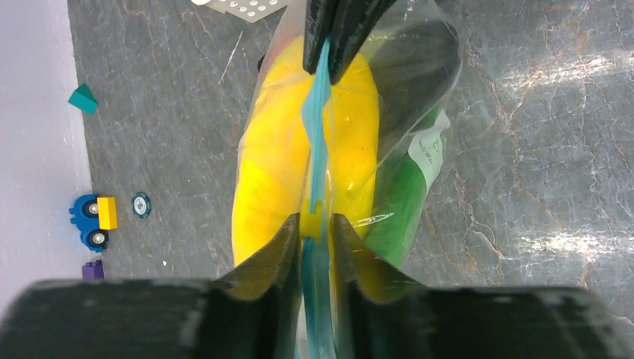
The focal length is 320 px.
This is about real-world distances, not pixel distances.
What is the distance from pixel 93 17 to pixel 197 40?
0.717ft

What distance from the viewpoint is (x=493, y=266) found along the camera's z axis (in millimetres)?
299

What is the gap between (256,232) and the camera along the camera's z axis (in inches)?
5.90

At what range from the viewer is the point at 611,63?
25.3 centimetres

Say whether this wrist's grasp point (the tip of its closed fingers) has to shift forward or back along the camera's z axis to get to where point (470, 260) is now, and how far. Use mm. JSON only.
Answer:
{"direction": "forward", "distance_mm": 157}

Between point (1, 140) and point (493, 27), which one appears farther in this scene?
point (1, 140)

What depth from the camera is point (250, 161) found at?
151 millimetres

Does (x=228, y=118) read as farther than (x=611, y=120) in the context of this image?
Yes

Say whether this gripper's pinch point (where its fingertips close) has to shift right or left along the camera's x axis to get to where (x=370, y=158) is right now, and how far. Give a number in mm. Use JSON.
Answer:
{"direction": "right", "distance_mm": 26}

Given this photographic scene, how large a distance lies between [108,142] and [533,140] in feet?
1.857

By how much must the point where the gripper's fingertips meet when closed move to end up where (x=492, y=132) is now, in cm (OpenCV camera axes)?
(15.5, -6.2, 14.1)

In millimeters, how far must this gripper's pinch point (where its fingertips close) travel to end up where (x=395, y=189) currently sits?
47

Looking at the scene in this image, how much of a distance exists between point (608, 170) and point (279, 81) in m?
0.277

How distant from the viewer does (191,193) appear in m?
0.443

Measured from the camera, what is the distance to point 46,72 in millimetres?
509

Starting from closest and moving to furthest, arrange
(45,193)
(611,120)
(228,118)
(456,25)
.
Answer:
1. (611,120)
2. (456,25)
3. (228,118)
4. (45,193)

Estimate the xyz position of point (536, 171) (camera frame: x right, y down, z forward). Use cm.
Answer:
(18.6, -0.8, 27.9)

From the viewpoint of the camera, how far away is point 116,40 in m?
0.478

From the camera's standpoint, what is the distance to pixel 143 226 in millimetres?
488

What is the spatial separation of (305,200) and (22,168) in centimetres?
55.9

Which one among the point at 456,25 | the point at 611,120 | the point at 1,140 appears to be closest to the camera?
the point at 611,120

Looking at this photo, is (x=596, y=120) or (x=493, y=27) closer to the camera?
(x=596, y=120)

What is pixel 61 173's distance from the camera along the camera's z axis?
0.519 m

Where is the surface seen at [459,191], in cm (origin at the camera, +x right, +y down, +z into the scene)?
(13.0, 1.1, 30.6)

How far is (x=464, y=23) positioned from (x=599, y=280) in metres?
0.250

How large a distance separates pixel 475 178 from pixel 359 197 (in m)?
0.191

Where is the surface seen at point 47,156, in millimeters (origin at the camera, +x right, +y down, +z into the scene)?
(-433, -38, 504)
